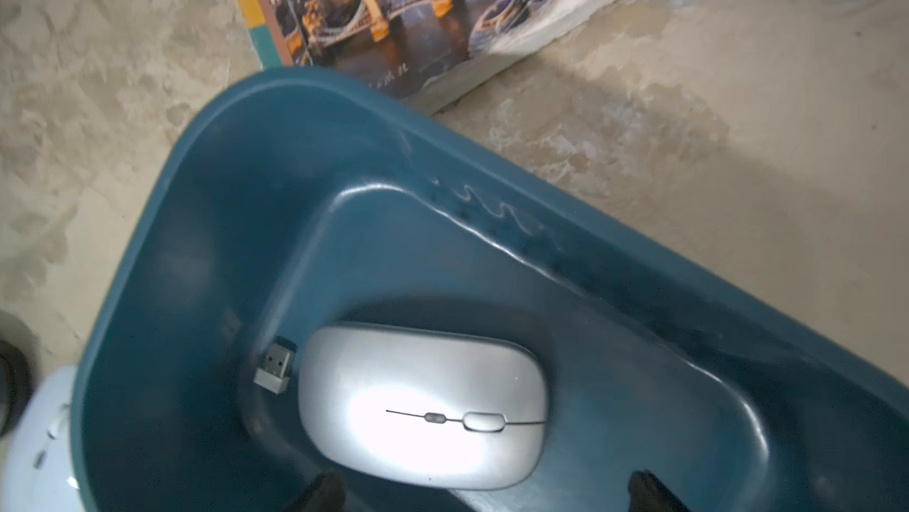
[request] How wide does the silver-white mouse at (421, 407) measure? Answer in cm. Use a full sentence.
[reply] The breadth of the silver-white mouse at (421, 407) is about 5.8 cm.
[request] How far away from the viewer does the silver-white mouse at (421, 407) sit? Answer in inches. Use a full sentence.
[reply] The silver-white mouse at (421, 407) appears at a camera distance of 5.8 in.
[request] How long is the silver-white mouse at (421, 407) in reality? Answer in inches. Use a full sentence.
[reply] The true length of the silver-white mouse at (421, 407), not its pixel size, is 4.1 in.
